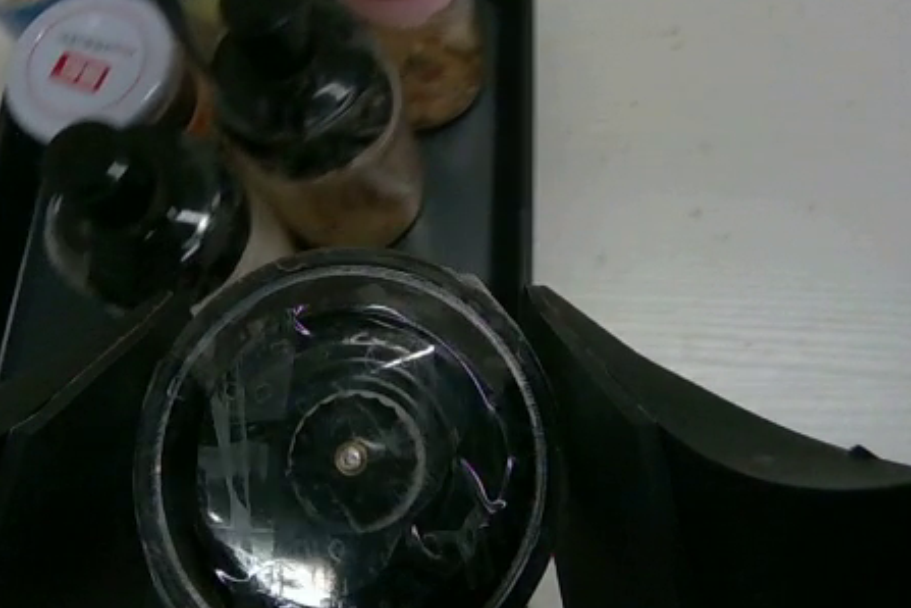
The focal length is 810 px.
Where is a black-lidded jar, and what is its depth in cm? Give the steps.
Position in the image: (347, 478)
Edges: (135, 465), (557, 471)
Span in the image = √((557 - 135)² + (471 - 465)²) = 422 px
Actual span ≈ 5.5 cm
Distance from the camera = focal length · actual span / span in the image = 810 · 5.5 / 422 = 10.6 cm
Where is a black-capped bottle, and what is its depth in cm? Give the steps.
Position in the image: (310, 107)
Edges: (224, 134), (398, 85)
Span in the image = √((398 - 224)² + (134 - 85)²) = 181 px
Actual span ≈ 6.0 cm
Distance from the camera = focal length · actual span / span in the image = 810 · 6.0 / 181 = 26.9 cm
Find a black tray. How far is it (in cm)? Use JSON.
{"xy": [13, 319], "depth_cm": 35.3}
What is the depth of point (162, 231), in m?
0.233
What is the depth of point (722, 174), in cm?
33.7
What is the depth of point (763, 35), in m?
0.358
